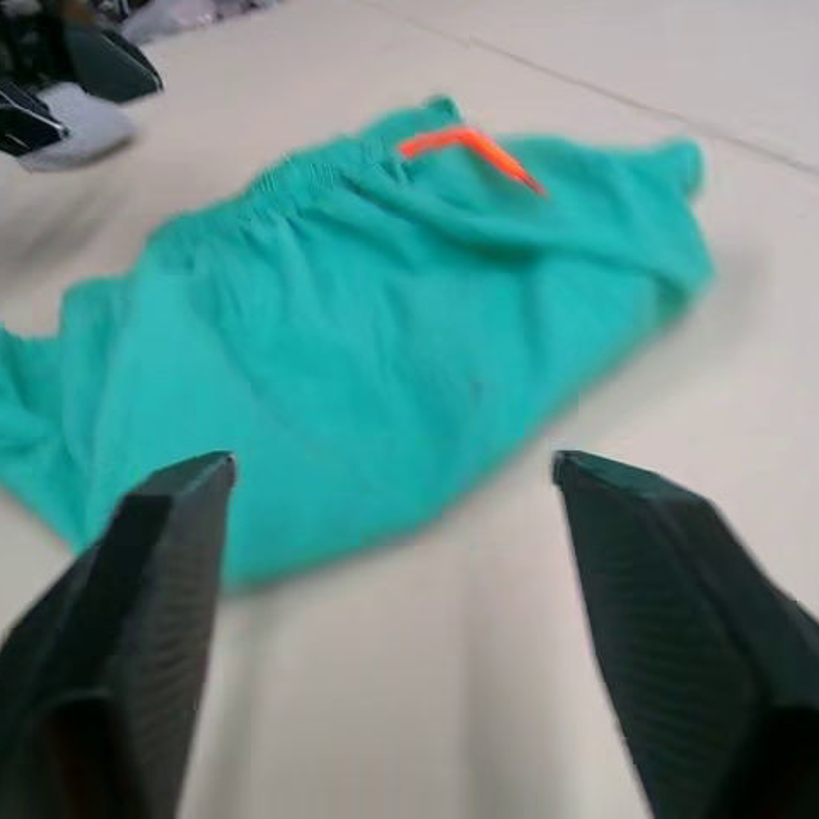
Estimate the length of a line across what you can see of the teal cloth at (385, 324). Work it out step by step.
True size ≈ 26.8 cm
Edges: (36, 510), (698, 159)
Size in pixels = √((698 − 36)² + (510 − 159)²) = 749 px
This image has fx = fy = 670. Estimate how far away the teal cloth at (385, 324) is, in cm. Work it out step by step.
Distance = focal length × true size ÷ size in pixels = 670 × 26.8 ÷ 749 = 24.0 cm
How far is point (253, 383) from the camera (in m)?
0.239
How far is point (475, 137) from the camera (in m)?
0.278
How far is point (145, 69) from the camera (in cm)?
29.1
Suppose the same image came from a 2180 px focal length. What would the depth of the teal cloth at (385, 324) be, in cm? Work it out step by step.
Distance = focal length × true size ÷ size in pixels = 2180 × 26.8 ÷ 749 = 78.0 cm
